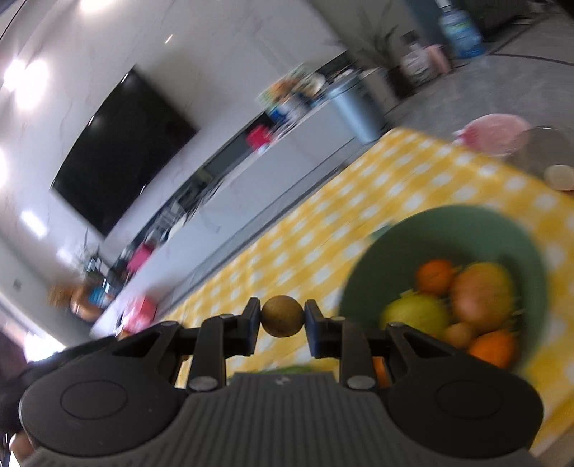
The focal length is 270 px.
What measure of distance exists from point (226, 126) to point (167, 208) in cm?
76.4

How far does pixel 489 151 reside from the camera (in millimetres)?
624

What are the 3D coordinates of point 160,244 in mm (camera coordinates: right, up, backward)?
(-929, -27, -1892)

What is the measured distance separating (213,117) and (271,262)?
1539mm

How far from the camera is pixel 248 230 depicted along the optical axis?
1.788 metres

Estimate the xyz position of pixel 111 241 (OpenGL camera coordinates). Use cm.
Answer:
(-149.4, -0.6, -199.8)

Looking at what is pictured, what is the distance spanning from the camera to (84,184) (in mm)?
1628

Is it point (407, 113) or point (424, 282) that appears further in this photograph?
point (407, 113)

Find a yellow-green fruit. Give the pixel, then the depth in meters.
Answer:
[416,314], 0.211 meters

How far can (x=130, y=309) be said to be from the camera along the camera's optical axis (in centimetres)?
195.3

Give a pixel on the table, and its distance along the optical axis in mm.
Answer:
(413, 180), 414 mm

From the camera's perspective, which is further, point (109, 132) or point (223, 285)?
point (109, 132)

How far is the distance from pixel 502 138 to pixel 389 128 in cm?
92.3

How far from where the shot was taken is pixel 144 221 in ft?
6.473

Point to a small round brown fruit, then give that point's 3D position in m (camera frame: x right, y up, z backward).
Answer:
(282, 315), at (-0.001, -0.034, -0.121)

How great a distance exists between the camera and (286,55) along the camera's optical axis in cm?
155.8

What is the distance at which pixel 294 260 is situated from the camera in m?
0.497

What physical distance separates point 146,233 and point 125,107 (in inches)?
40.95

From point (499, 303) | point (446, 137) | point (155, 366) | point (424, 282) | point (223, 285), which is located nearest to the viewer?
point (155, 366)

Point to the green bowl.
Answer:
(466, 230)

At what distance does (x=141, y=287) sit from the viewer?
6.537 ft
